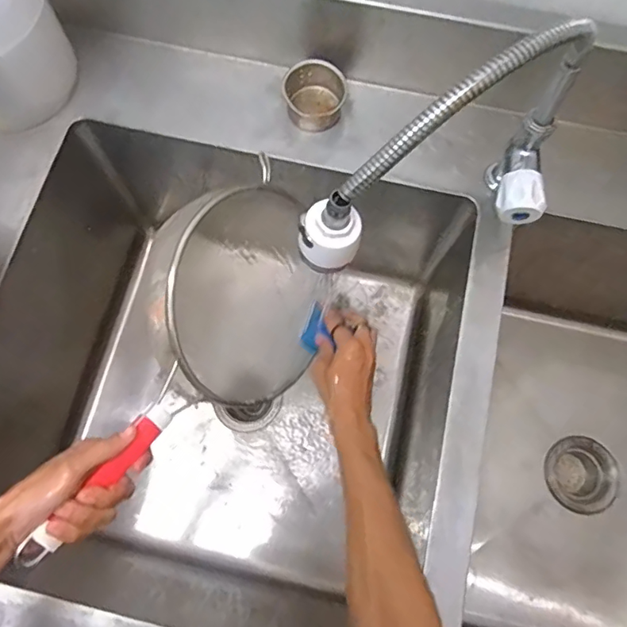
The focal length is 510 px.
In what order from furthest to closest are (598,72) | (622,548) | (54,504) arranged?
(622,548), (598,72), (54,504)

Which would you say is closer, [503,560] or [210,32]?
[210,32]

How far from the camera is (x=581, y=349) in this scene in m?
0.893

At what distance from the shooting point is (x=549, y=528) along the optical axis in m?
0.803

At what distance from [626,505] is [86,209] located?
0.911 m

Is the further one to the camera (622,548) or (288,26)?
(622,548)

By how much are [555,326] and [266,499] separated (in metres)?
0.576

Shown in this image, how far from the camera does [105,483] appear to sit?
16.09 inches

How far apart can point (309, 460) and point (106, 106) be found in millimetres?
581

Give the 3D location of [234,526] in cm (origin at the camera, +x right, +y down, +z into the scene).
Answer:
(-12.1, 32.6, 77.4)

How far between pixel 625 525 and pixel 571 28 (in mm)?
772

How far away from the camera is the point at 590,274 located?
0.785 m

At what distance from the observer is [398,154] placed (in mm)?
329

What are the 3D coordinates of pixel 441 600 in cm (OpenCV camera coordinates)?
(11.8, 26.4, 46.5)

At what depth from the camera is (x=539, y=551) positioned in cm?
81.4

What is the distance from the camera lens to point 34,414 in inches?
26.38

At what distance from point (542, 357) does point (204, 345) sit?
0.585m

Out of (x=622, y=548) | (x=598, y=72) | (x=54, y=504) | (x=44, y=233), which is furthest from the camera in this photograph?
(x=622, y=548)

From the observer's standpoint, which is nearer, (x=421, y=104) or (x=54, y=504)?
(x=54, y=504)

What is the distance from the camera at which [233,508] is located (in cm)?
78.5

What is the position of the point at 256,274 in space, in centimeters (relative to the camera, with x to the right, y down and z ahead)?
(-9.2, -6.3, 81.5)

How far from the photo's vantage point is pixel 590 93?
1.865ft

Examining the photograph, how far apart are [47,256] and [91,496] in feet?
1.118
